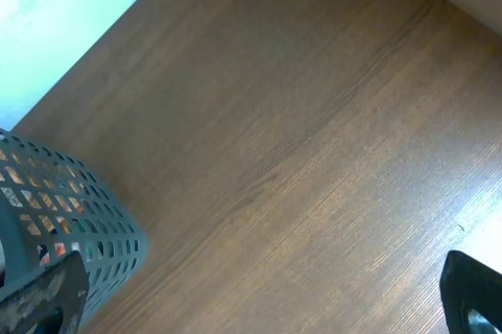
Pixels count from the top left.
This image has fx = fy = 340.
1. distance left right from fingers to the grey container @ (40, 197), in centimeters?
left by 24.3 cm
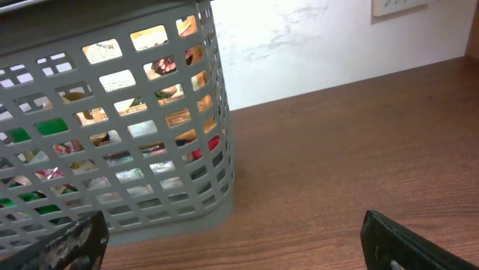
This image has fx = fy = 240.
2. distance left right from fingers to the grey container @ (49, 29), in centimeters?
left by 13.3 cm
